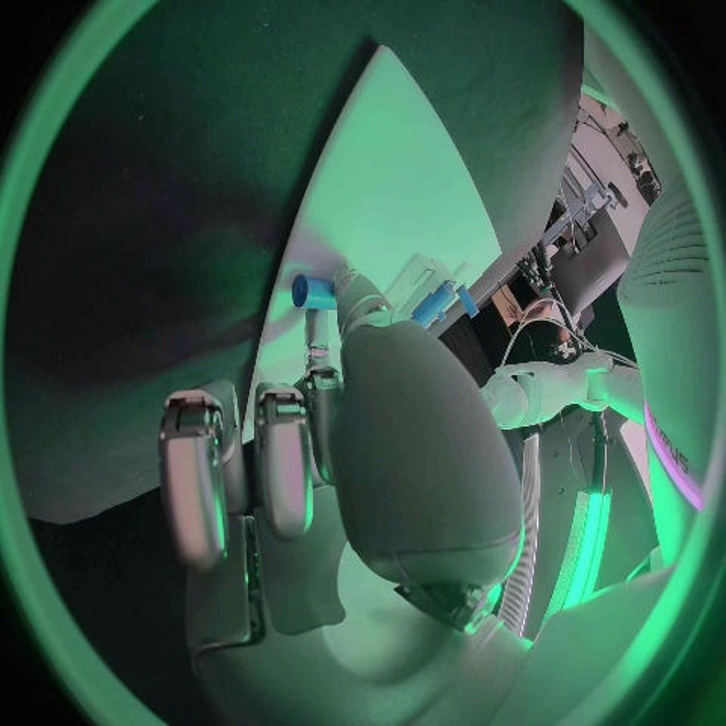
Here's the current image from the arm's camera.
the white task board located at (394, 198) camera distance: 9.4 cm
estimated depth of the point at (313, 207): 7.6 cm
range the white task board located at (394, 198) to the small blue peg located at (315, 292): 5.9 cm
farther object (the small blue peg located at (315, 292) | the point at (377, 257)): the point at (377, 257)
